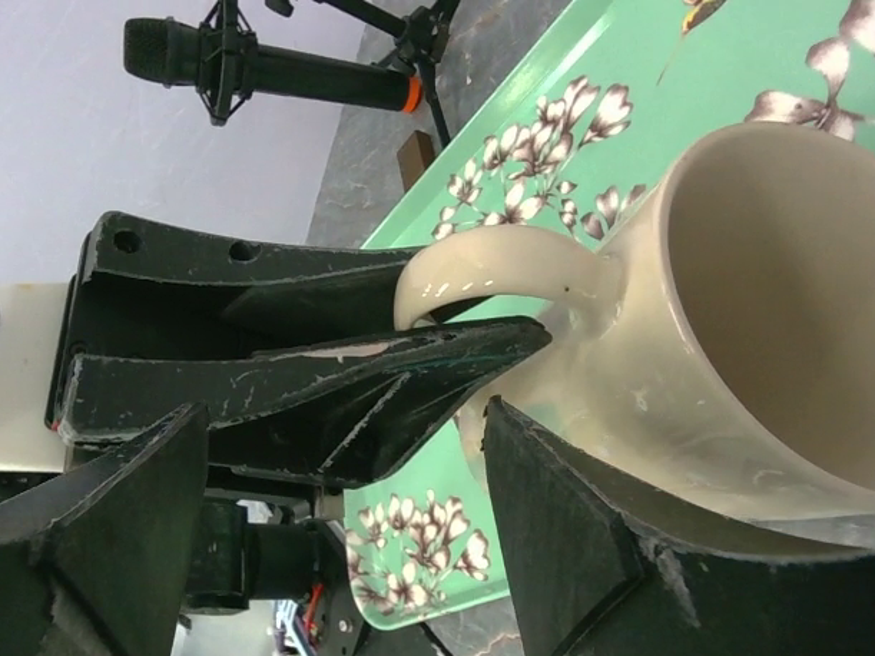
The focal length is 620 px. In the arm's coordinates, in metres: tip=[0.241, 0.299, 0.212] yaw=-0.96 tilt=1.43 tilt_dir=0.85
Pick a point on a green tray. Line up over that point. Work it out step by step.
Green tray: pixel (842, 68)
Spot straight below the gripper: (774, 490)
Gap right in the image ≈ 0.069 m
Gap up in the image ≈ 0.159 m
Image right, in the arm's axes = (cos(yaw), sin(yaw)) = (cos(-0.96), sin(-0.96)) = (0.574, -0.819)
Image up, in the arm's axes = (-sin(yaw), cos(yaw)) = (0.819, 0.574)
Move = gap right × image right + gap up × image up = 0.069 × (0.574, -0.819) + 0.159 × (0.819, 0.574) = (0.170, 0.035) m
New position = tip + move = (0.241, 0.299) + (0.170, 0.035) = (0.411, 0.334) m
Distance to move = √(0.170² + 0.035²) = 0.174 m
Lined up before the move (within 0.02 m)? 0.174 ≥ 0.02, so no
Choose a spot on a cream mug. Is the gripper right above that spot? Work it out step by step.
Cream mug: pixel (732, 258)
Spot straight below the gripper: (774, 490)
Gap right in the image ≈ 0.057 m, after correcting for the viewing angle (in raw pixels, the point is left of the landing spot)
Gap up in the image ≈ 0.041 m
Image right, in the arm's axes = (cos(yaw), sin(yaw)) = (cos(-0.96), sin(-0.96)) = (0.574, -0.819)
Image up, in the arm's axes = (-sin(yaw), cos(yaw)) = (0.819, 0.574)
Move = gap right × image right + gap up × image up = 0.057 × (0.574, -0.819) + 0.041 × (0.819, 0.574) = (0.066, -0.023) m
New position = tip + move = (0.241, 0.299) + (0.066, -0.023) = (0.307, 0.276) m
Distance to move = √(0.066² + (-0.023)²) = 0.070 m
Lined up (within 0.02 m)? 0.070 ≥ 0.02, so no
